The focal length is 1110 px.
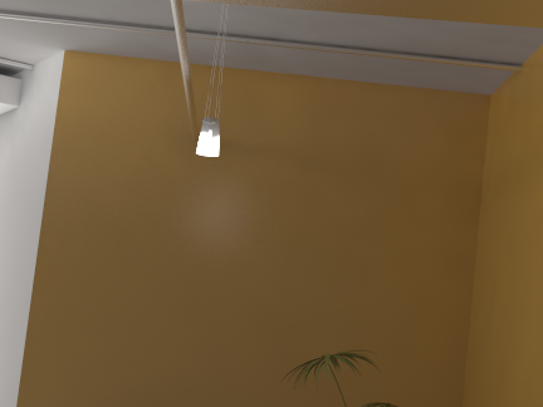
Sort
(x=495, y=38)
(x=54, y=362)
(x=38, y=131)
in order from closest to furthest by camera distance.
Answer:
(x=495, y=38) → (x=54, y=362) → (x=38, y=131)

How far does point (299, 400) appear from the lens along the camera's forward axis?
1022 cm

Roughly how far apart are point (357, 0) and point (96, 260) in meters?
4.36

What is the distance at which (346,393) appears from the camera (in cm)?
1024

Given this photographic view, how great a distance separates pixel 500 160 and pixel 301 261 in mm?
1993

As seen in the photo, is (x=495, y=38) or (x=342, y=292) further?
(x=342, y=292)

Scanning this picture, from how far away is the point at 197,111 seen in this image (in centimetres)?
1053

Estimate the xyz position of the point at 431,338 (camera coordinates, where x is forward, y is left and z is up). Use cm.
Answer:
(1034, -145, -124)

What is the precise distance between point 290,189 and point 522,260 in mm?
2493

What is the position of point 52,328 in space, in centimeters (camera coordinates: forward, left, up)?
(1020, 204, -116)

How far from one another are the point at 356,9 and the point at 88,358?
15.2 feet

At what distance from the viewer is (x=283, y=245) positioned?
34.1ft

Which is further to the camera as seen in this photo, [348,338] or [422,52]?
[348,338]

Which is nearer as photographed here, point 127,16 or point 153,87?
point 127,16

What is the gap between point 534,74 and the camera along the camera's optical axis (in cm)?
910

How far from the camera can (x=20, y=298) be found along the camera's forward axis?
10.5 meters

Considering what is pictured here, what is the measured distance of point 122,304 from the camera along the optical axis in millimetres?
10263

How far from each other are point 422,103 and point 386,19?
6.71 feet

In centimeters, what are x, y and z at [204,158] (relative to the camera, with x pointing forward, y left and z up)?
(1047, 63, 42)

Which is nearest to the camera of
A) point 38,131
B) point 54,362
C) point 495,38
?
point 495,38

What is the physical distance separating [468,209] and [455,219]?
149mm

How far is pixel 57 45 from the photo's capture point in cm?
1043

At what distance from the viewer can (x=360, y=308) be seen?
1035 centimetres
